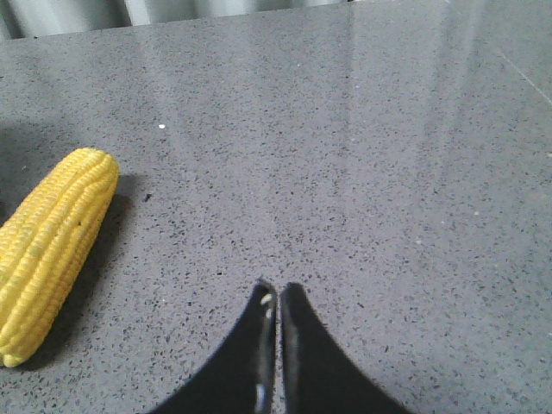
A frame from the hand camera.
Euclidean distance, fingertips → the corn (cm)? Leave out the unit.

18.3

